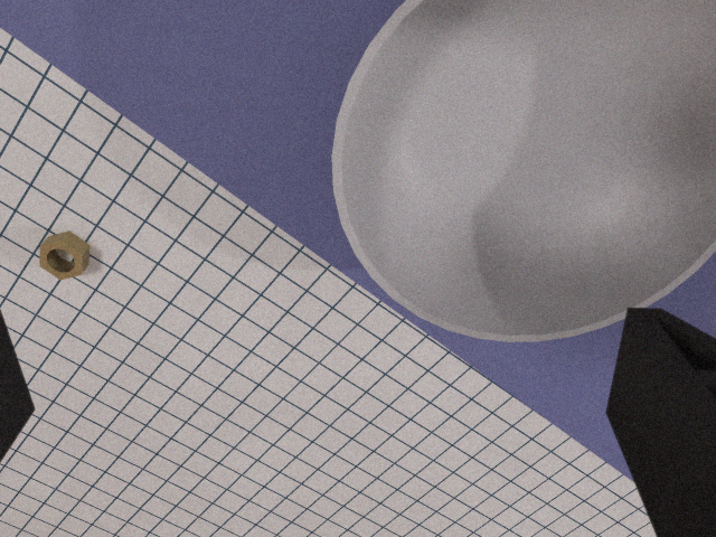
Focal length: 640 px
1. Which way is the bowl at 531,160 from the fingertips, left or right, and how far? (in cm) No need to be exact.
Right by 6 centimetres
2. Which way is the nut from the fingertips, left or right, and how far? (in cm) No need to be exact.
Left by 12 centimetres
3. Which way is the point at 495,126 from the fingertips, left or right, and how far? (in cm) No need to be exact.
Right by 5 centimetres
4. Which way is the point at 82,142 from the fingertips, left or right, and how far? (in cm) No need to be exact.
Left by 10 centimetres
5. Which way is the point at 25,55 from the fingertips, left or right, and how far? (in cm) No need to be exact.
Left by 11 centimetres
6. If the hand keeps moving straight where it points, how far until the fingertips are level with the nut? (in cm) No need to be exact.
15 centimetres
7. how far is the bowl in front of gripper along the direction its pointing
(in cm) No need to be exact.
16 centimetres
